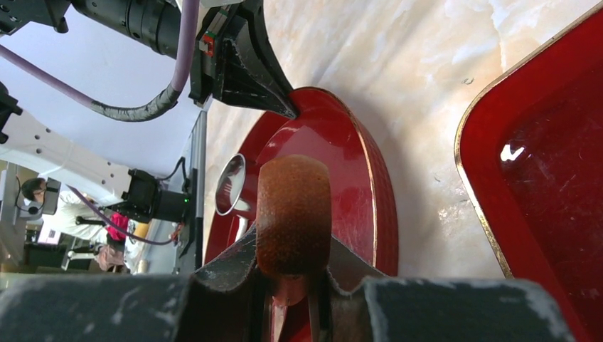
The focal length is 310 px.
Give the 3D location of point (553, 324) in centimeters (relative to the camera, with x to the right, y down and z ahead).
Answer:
(2.6, 1.5, 3.1)

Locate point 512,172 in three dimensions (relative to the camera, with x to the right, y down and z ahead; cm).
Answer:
(9.3, 0.0, 13.4)

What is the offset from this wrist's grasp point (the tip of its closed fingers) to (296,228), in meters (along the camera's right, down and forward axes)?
(0.003, -0.008, -0.080)

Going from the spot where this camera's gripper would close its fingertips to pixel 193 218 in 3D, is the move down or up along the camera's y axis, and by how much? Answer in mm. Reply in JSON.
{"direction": "down", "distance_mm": 66}

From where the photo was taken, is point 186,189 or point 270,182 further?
point 186,189

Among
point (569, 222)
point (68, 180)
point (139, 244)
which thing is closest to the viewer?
point (569, 222)

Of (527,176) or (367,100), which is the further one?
(367,100)

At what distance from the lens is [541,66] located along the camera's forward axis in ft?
0.395

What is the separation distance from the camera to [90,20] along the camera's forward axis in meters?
0.638

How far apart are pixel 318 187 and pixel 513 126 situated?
0.376ft

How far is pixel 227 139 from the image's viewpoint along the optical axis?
55.5 centimetres

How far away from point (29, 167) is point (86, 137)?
426 millimetres

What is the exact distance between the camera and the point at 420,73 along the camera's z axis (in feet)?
0.648

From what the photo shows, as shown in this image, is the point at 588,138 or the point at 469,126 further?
the point at 469,126

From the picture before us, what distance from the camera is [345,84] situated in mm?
270

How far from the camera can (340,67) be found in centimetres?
28.2

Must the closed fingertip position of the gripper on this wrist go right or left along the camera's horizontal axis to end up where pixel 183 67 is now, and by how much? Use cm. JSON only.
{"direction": "left", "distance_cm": 5.6}

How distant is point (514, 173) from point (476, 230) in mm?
30

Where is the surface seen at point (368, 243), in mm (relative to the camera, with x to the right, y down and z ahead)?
(40, 42, 184)

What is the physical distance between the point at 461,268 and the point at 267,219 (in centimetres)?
11.6

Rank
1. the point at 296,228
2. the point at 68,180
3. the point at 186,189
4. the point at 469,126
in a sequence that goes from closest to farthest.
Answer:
the point at 296,228, the point at 469,126, the point at 68,180, the point at 186,189

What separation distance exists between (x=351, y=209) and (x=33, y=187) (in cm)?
103.2

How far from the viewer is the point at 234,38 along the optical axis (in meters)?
0.225

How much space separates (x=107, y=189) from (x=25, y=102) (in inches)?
17.11

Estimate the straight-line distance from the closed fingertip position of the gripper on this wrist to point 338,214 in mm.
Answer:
80

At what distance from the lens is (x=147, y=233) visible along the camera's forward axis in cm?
89.9

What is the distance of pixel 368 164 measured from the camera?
6.89 inches
